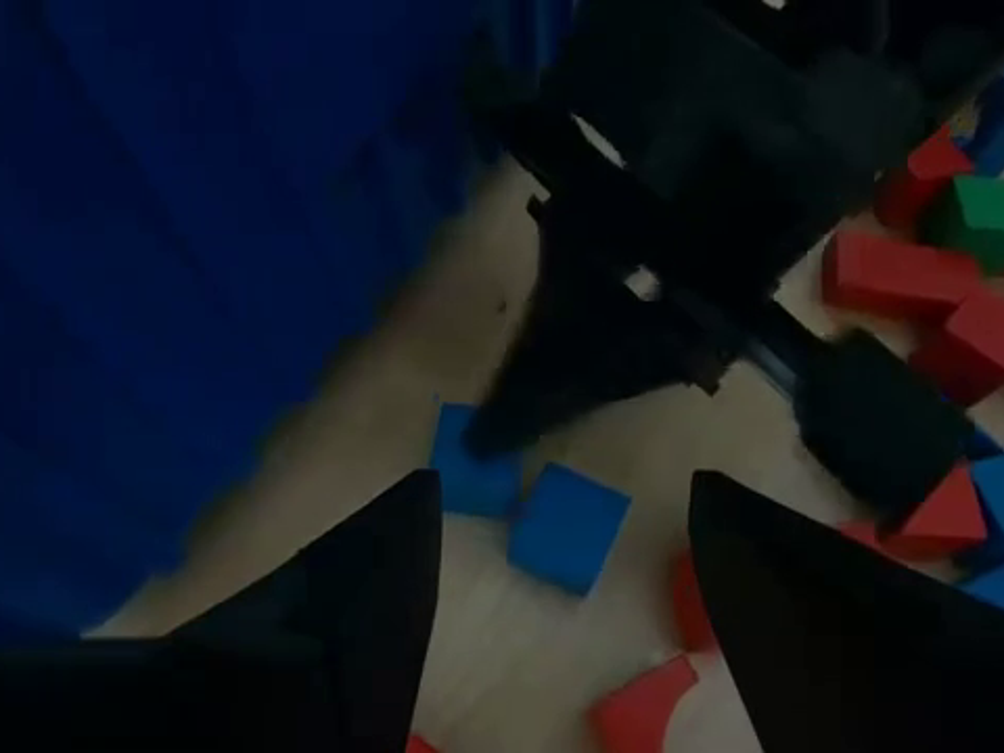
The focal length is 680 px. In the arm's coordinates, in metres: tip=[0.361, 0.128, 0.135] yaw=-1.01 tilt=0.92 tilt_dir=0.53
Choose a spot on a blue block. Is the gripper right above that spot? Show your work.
Blue block: pixel (567, 530)
Going straight down, the gripper lands at: (533, 660)
Offset right in the picture ≈ 0.011 m
Offset up in the picture ≈ 0.036 m
Picture right, in the arm's axes = (cos(yaw), sin(yaw)) = (cos(-1.01), sin(-1.01)) = (0.532, -0.847)
Picture up, in the arm's axes = (-sin(yaw), cos(yaw)) = (0.847, 0.532)
Move = offset right × picture right + offset up × picture up = 0.011 × (0.532, -0.847) + 0.036 × (0.847, 0.532) = (0.036, 0.010) m
New position = tip + move = (0.361, 0.128) + (0.036, 0.010) = (0.397, 0.138) m
Length of the move = √(0.036² + 0.010²) = 0.037 m
Lined up (within 0.02 m)? 0.037 ≥ 0.02, so no
